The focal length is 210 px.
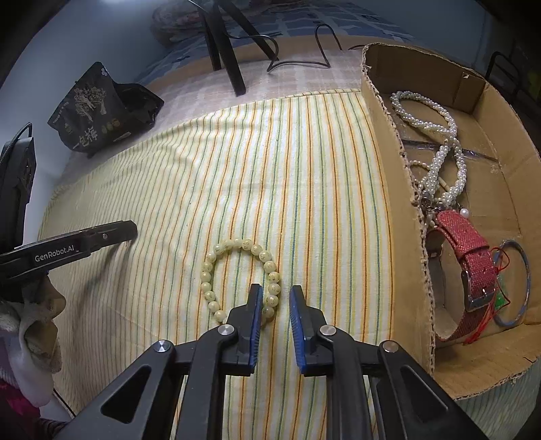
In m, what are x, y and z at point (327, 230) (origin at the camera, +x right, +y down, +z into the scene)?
(0.037, -0.003, 0.134)

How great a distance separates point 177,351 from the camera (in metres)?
0.066

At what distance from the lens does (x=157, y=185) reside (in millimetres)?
187

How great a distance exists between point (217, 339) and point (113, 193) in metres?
0.249

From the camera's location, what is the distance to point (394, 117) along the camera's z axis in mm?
145

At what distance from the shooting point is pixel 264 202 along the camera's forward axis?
0.500 feet

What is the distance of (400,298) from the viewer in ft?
0.310

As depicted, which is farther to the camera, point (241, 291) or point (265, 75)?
point (265, 75)

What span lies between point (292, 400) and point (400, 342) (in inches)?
3.01

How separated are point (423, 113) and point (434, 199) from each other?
10.6cm

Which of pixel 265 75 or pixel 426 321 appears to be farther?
pixel 265 75

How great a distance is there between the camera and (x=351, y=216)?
0.439 ft

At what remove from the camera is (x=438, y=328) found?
0.089m

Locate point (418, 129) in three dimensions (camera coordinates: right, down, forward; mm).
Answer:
(132, -96, 136)

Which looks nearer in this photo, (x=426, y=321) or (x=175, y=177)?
(x=426, y=321)

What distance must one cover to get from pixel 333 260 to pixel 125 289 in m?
0.183

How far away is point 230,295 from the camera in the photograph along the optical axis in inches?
5.30
